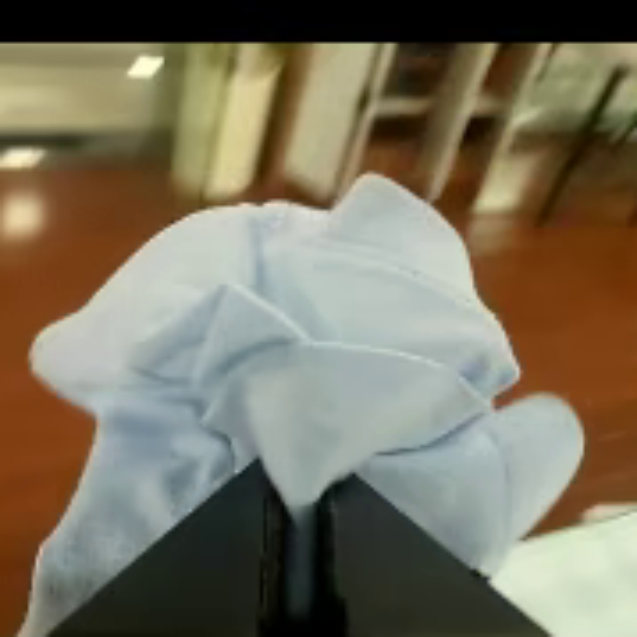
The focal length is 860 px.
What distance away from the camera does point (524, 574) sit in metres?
0.840

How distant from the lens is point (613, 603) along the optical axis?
33.00 inches

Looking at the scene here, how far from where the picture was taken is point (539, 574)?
0.844 m

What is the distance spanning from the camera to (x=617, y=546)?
897 mm

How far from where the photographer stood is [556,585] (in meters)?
0.839

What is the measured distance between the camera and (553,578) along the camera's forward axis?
0.845 meters

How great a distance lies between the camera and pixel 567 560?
2.846ft

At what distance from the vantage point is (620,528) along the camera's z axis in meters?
0.918
